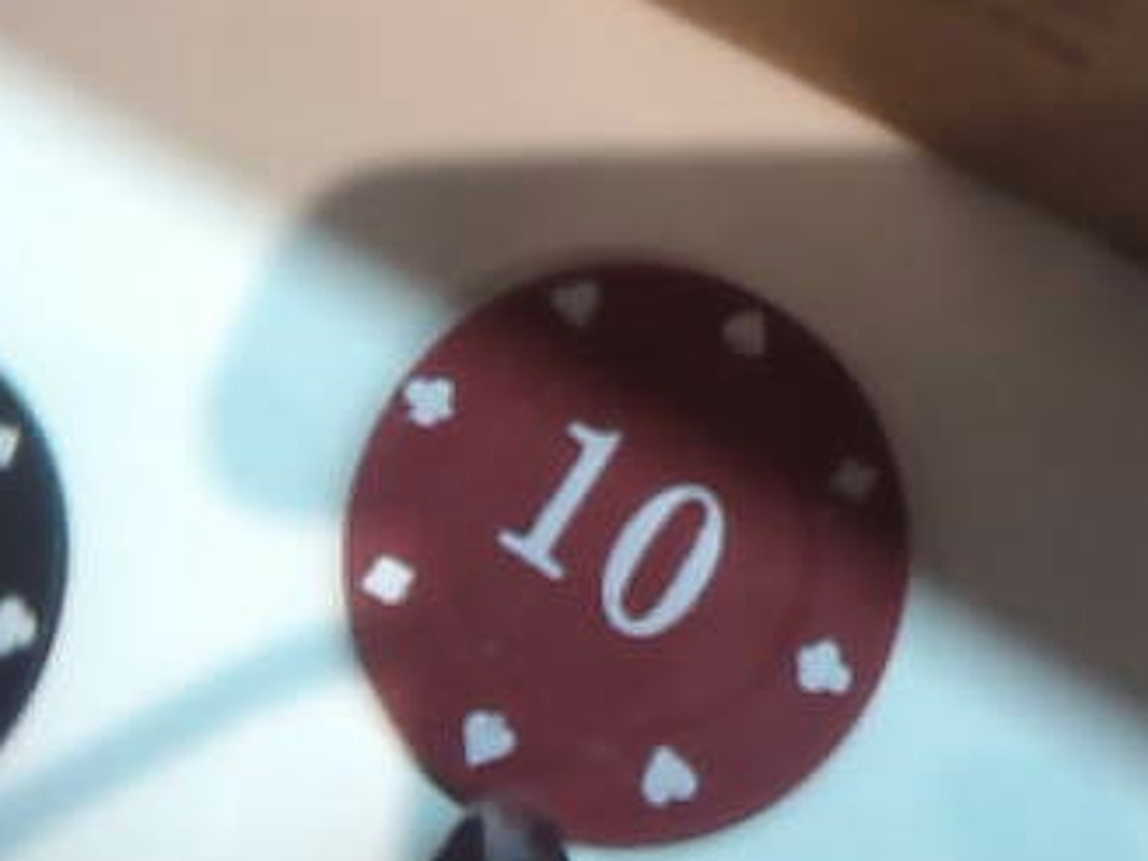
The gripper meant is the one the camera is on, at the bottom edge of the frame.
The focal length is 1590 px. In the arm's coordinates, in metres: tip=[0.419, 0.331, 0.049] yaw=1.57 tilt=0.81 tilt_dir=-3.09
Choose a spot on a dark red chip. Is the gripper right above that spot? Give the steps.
Dark red chip: at (631, 551)
Spot straight below the gripper: (528, 810)
Error right in the image ~ 0.007 m
Error up in the image ~ 0.017 m
Image right, in the arm's axes = (cos(yaw), sin(yaw)) = (cos(1.57), sin(1.57)) = (0.001, 1.000)
Image up, in the arm's axes = (-sin(yaw), cos(yaw)) = (-1.000, 0.001)
Move = error right * image right + error up * image up = 0.007 * (0.001, 1.000) + 0.017 * (-1.000, 0.001) = (-0.017, 0.007) m
New position = tip + move = (0.419, 0.331) + (-0.017, 0.007) = (0.402, 0.338) m
Distance to move = sqrt((-0.017)**2 + 0.007**2) = 0.018 m
Lined up (within 0.02 m)? 0.018 < 0.02, so yes
